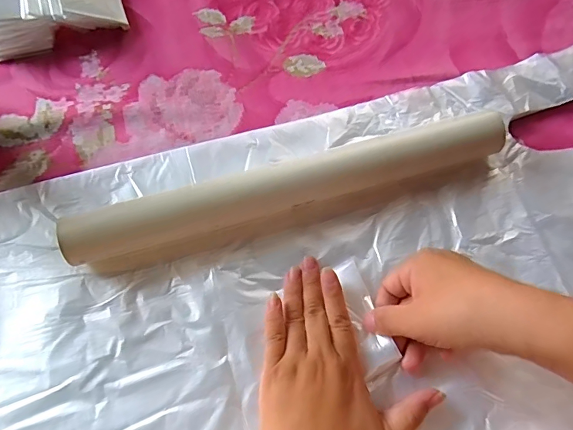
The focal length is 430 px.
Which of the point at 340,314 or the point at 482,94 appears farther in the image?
the point at 482,94

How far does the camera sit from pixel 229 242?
13.46 inches

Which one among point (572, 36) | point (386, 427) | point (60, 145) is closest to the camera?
point (386, 427)

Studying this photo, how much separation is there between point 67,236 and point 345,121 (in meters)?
0.249

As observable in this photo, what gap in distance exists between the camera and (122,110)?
0.402 metres

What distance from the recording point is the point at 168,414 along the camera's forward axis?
296 millimetres

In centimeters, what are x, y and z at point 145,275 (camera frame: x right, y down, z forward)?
(-11.0, 4.7, 33.4)

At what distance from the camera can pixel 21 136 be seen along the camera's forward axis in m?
0.394

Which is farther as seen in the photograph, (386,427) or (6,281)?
(6,281)

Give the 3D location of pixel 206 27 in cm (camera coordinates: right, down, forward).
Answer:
(-8.3, -19.5, 44.5)

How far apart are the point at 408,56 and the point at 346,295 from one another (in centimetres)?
26.0

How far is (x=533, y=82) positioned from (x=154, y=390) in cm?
42.0

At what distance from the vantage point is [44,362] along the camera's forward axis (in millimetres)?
309

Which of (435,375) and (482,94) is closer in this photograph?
(435,375)

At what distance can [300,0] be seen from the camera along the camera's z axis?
0.462 m

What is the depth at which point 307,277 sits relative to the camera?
1.074ft

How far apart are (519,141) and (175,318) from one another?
1.089 feet

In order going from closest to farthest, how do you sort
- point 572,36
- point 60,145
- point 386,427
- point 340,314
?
1. point 386,427
2. point 340,314
3. point 60,145
4. point 572,36

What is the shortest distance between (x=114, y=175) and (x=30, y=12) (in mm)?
191

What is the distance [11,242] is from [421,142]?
339mm

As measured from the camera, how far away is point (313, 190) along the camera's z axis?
34.1cm

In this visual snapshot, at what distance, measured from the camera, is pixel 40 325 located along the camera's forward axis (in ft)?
1.048

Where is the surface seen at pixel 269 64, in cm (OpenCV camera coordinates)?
(-1.7, -15.1, 42.7)
